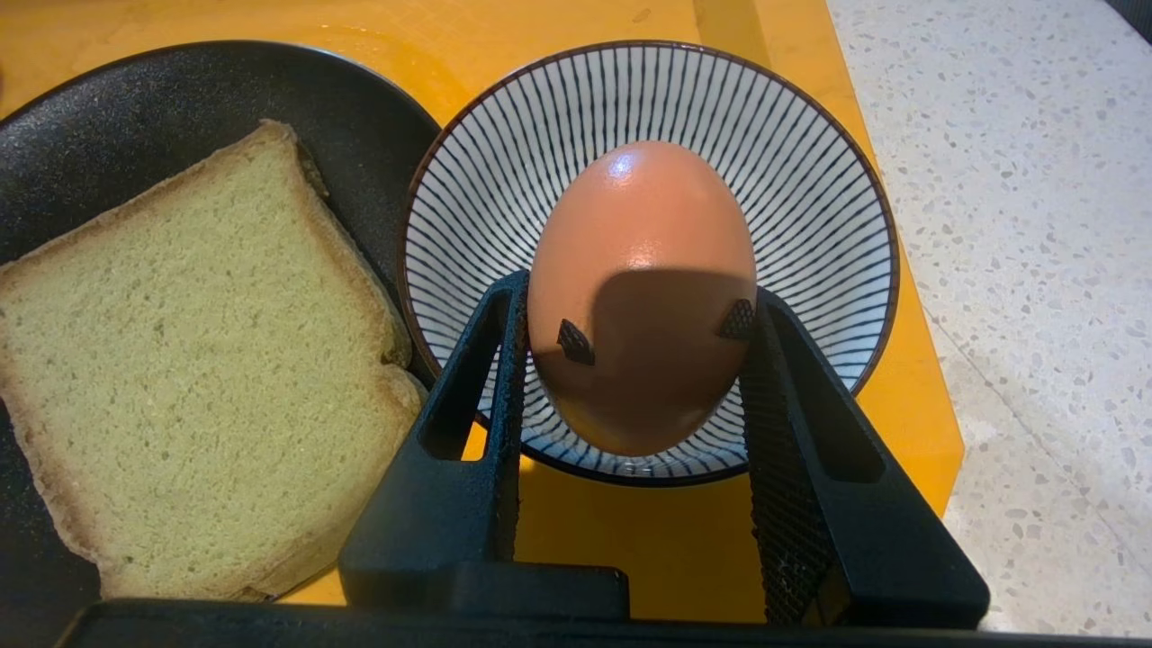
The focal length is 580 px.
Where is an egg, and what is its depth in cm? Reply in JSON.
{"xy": [640, 288], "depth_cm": 9.5}
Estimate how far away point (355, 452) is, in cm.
15.2
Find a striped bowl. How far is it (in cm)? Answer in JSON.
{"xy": [810, 180], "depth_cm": 15.4}
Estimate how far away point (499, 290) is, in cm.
11.8
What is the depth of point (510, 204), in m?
0.17
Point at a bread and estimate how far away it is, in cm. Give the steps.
Position in the image: (199, 359)
Edges: (37, 490), (386, 295)
Apparent size = √((386 - 37)² + (490 - 295)²) = 400 px
True size ≈ 10.5 cm
Distance = focal length · true size / apparent size = 580 · 10.5 / 400 = 15.2 cm
